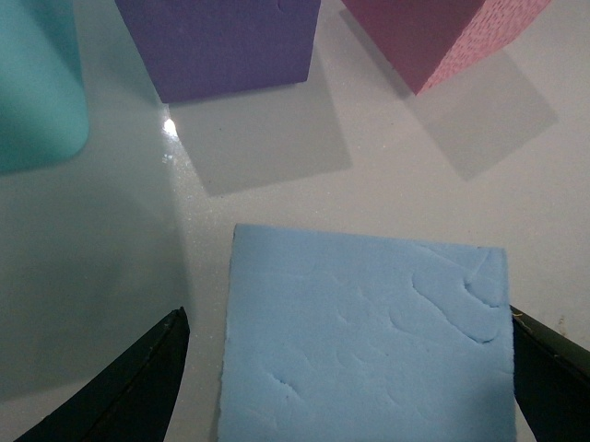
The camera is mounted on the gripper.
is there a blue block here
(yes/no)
yes

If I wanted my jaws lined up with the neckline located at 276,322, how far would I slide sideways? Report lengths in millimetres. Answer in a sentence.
This photo doesn't show any neckline.

